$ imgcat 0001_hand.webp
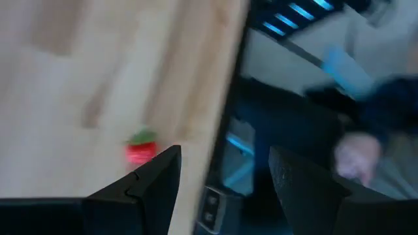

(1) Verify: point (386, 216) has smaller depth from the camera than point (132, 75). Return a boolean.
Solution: True
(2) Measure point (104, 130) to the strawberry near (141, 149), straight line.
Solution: 4.1 centimeters
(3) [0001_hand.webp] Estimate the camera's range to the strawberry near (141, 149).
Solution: 22.2 centimeters
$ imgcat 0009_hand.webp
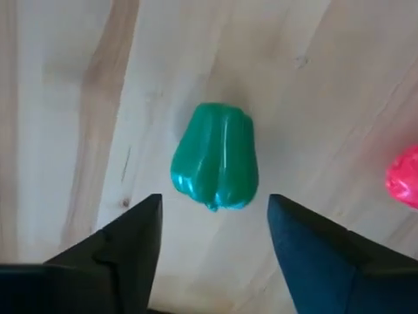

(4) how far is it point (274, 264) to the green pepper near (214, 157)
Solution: 13.0 centimeters
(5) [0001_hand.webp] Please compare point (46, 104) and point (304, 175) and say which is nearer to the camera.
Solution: Point (304, 175)
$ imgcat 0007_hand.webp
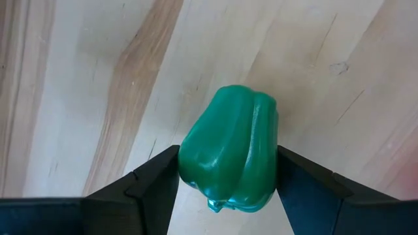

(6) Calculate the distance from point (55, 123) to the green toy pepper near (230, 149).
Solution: 9.5 centimeters
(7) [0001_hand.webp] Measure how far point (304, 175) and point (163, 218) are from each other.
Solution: 5.4 centimeters
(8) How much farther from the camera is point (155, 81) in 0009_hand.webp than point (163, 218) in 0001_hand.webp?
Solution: 6.7 centimeters
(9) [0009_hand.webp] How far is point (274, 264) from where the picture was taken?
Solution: 22.4 centimeters
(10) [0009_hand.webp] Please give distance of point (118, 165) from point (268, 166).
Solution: 9.2 centimeters
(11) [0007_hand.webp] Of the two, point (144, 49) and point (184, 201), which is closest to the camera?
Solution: Point (144, 49)
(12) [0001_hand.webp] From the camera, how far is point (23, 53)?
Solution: 19.0 centimeters
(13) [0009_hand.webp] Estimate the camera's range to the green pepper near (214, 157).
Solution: 13.8 centimeters
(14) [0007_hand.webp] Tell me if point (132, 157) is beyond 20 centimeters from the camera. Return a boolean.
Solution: False
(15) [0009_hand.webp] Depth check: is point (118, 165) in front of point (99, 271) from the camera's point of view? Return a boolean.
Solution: False
